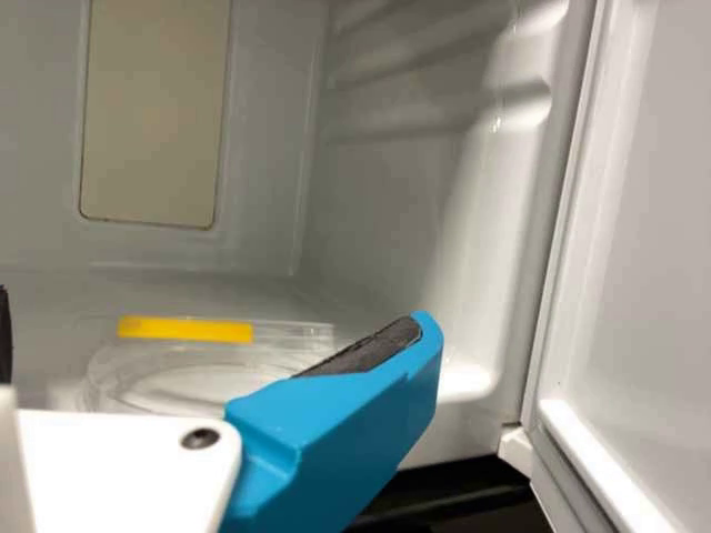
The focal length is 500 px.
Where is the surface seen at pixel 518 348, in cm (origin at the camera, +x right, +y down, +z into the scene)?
(7.6, 3.9, 23.5)

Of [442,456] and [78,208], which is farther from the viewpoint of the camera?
[78,208]

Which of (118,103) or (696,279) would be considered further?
(118,103)

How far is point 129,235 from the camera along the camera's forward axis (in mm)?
398

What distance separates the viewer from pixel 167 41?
383 millimetres

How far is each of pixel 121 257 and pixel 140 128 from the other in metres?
0.10

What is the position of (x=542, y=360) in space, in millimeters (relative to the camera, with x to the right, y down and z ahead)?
(76, 39, 204)

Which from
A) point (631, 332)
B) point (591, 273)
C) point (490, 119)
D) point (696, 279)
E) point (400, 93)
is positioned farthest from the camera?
point (400, 93)

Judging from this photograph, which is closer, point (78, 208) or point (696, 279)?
point (696, 279)

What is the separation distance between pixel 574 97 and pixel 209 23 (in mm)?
295

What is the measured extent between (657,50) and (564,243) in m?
0.07

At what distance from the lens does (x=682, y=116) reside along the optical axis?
0.468 ft

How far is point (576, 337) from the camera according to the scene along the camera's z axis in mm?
190

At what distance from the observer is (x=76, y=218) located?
1.251ft

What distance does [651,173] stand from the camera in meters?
0.15

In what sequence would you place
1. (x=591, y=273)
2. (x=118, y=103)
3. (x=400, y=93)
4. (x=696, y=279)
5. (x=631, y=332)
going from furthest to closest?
(x=118, y=103)
(x=400, y=93)
(x=591, y=273)
(x=631, y=332)
(x=696, y=279)

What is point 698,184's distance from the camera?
0.13m

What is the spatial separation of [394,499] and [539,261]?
0.12 meters

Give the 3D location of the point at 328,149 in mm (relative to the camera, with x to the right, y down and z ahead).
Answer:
(-22, -98, 424)

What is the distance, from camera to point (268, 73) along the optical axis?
418mm

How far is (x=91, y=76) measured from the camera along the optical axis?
369 millimetres

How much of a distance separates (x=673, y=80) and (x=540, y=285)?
0.344 feet

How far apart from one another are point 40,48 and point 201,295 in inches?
8.20
